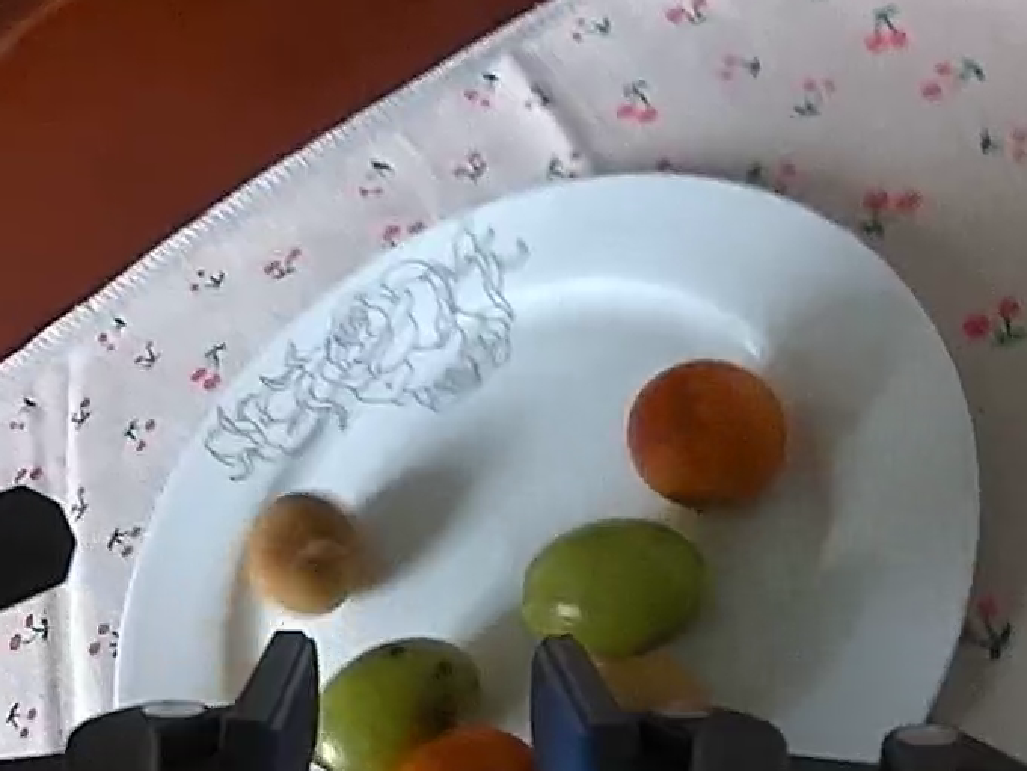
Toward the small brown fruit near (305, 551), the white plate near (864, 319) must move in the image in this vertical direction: down.
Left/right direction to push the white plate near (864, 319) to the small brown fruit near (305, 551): left.
